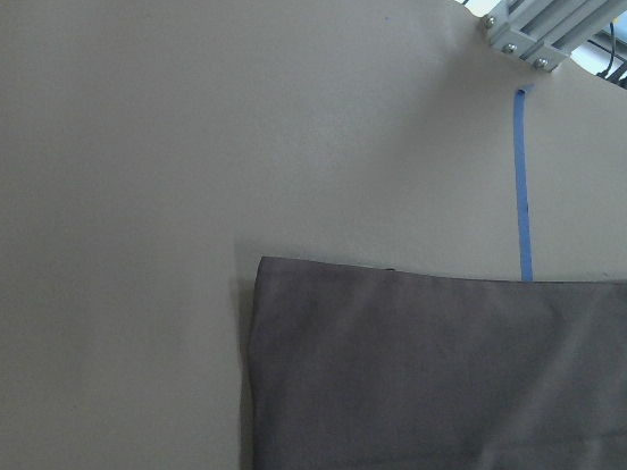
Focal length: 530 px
depth of the surface at (2,173)
(Unit: centimeters) 24.7 centimeters
which is nearer, the surface at (574,274) or the surface at (232,301) the surface at (232,301)
How far into the scene is the surface at (257,145), counting from the camera? (Unit: centimeters) 31.0 centimeters
Estimate the true distance between the surface at (574,274) and the surface at (257,145). (Unit: centimeters) 24.7 centimeters
how far is the surface at (461,447) from the surface at (333,261) in real life
(Unit: centimeters) 12.8 centimeters
For this image, determine the depth of the surface at (333,261). (Unit: centimeters) 30.6 centimeters
What's the camera depth reading for the surface at (461,447)? (Unit: centimeters) 29.9 centimeters
